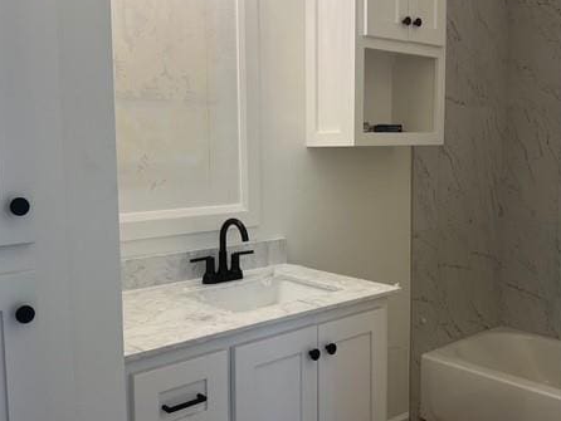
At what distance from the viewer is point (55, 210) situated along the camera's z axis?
1.22 m

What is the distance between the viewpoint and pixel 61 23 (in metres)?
1.22

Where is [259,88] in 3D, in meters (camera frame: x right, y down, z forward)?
(-0.08, -0.46, 2.36)

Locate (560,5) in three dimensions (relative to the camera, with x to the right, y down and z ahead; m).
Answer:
(1.44, -1.06, 3.22)

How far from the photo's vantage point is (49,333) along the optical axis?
123cm

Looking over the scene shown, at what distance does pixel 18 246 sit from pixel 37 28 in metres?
0.41

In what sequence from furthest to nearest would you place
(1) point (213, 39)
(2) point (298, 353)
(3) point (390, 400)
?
(3) point (390, 400)
(1) point (213, 39)
(2) point (298, 353)

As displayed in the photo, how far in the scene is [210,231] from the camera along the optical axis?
2266mm

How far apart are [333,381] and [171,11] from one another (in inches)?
52.0

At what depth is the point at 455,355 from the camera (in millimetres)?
3147

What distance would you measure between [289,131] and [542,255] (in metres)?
1.73

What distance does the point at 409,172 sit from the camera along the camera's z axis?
9.66ft

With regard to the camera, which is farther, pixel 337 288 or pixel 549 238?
pixel 549 238

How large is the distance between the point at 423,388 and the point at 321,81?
162cm

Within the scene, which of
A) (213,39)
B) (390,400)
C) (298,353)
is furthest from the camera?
(390,400)

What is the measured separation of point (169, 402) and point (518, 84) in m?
2.72

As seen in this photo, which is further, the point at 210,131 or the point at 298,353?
the point at 210,131

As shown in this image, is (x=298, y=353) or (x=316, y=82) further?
(x=316, y=82)

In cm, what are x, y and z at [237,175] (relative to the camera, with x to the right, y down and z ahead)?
(-16, -13, 234)

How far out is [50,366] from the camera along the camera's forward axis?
123 centimetres

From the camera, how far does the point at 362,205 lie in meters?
2.77

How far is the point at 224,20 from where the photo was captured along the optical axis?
224 cm

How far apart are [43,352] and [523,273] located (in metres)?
2.87
